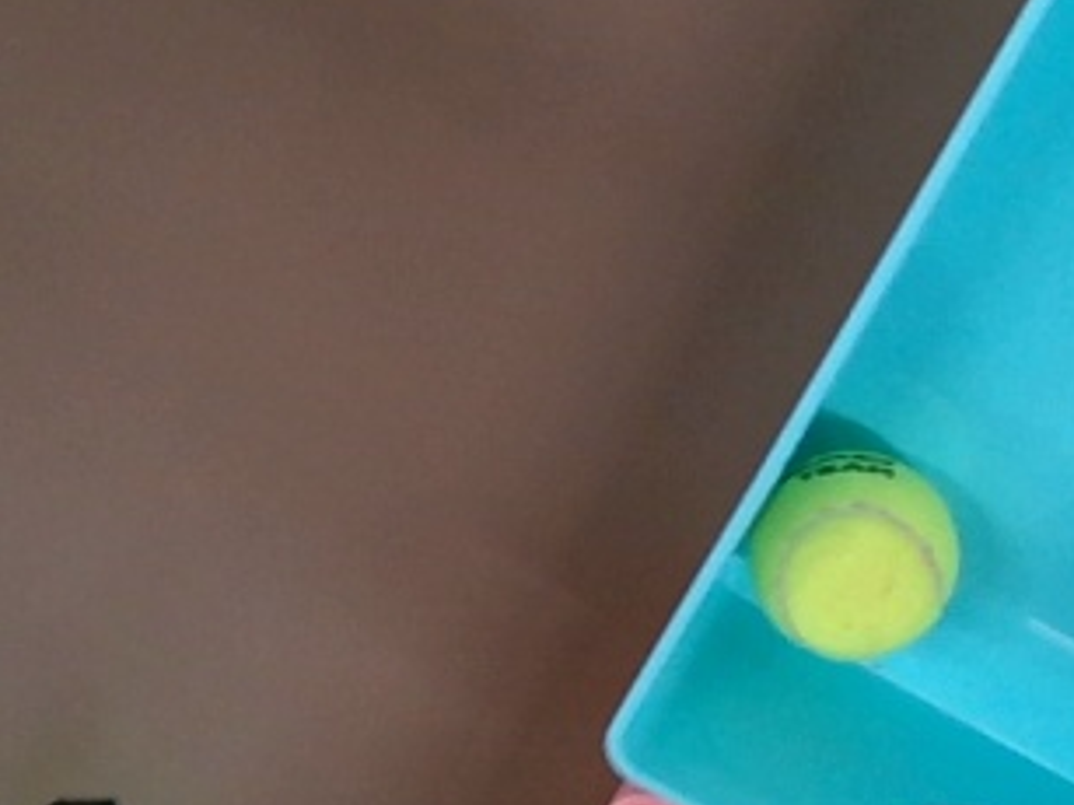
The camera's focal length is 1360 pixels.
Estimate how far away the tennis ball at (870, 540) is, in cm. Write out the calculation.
True span: about 6.5 cm
Edge pixels: (782, 629), (928, 483)
Span in the image = sqrt((928 - 782)^2 + (629 - 483)^2) = 206 px
Depth = focal length * true span / span in the image = 1360 * 6.5 / 206 = 42.9 cm
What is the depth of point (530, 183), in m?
0.459
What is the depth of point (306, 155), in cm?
47.9
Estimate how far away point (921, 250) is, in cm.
42.9
